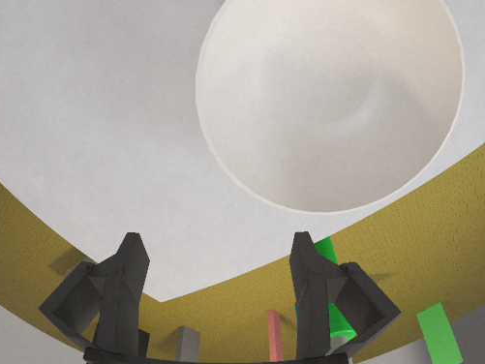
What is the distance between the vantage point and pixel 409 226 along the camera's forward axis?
52.51 inches

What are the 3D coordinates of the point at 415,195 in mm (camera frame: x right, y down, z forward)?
(887, 75, 1191)

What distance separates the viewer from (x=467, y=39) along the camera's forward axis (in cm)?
15.7

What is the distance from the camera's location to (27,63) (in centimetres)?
16.8

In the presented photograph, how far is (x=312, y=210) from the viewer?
0.20 meters

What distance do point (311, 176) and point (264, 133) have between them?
0.167 feet

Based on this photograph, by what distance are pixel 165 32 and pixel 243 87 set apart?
0.231 feet

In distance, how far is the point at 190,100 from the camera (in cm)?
20.0

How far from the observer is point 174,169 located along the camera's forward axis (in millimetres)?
239

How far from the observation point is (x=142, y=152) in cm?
22.7

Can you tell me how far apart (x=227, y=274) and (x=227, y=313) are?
1786 mm

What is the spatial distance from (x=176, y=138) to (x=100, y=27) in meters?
0.11

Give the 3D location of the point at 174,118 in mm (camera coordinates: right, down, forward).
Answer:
(-54, -51, 209)

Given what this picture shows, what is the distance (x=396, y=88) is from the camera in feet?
0.59

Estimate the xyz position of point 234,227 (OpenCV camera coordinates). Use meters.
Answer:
(-0.008, 0.048, 0.285)

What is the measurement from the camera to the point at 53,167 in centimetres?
23.6

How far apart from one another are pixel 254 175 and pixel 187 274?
21.5 cm
